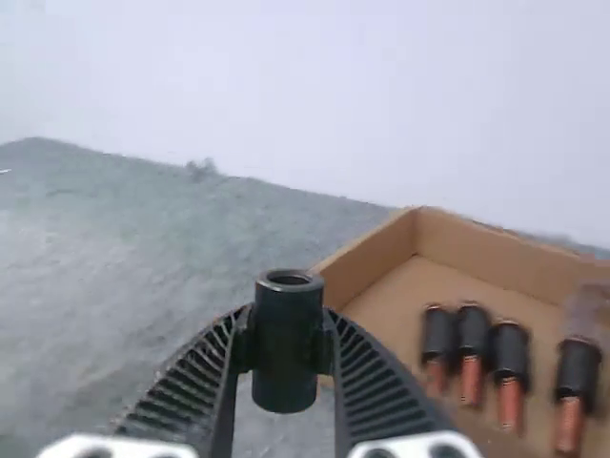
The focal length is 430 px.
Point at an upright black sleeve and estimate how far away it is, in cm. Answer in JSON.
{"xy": [287, 348], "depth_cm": 11.3}
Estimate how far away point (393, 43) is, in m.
0.35
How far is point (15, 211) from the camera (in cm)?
39.9
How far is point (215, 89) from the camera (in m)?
0.43
